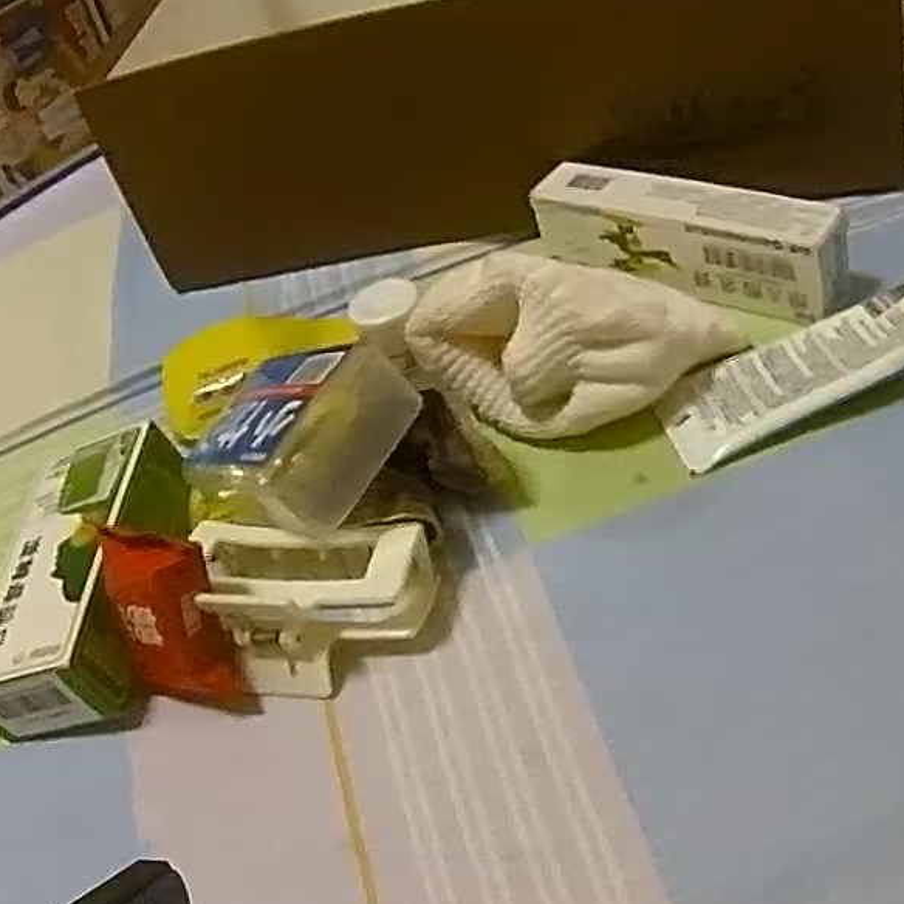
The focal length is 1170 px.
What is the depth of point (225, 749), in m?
0.352
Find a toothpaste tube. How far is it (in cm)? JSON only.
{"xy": [776, 389], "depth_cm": 39.0}
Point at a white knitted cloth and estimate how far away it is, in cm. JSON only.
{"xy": [544, 347], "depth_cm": 37.8}
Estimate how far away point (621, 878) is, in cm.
30.0
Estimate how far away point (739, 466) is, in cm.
38.3
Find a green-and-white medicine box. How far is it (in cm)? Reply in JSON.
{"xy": [749, 249], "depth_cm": 40.8}
